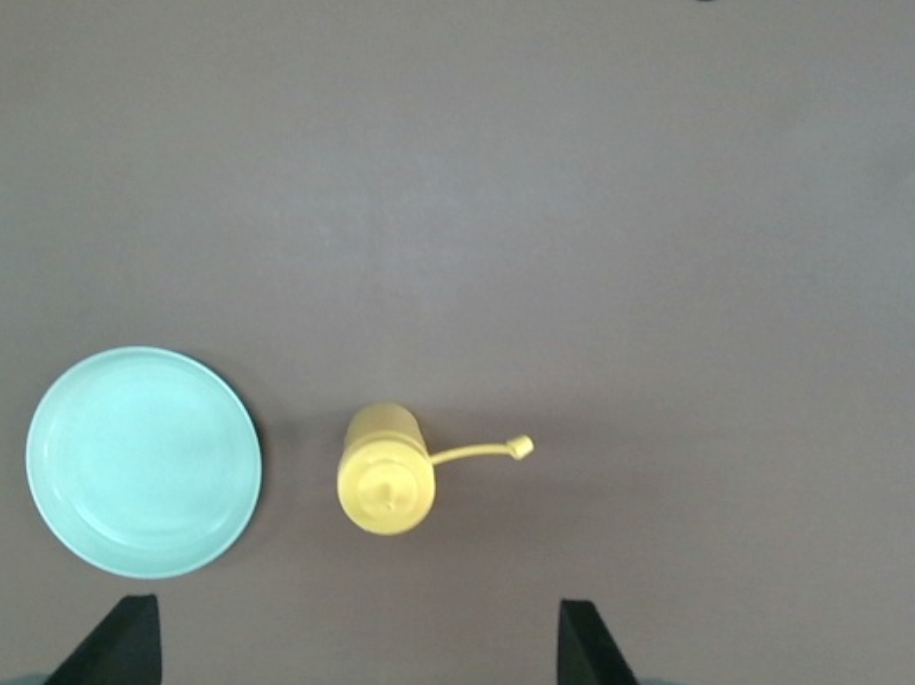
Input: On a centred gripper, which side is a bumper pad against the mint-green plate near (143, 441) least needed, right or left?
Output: Right
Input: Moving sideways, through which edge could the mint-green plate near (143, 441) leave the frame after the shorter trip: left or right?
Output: Left
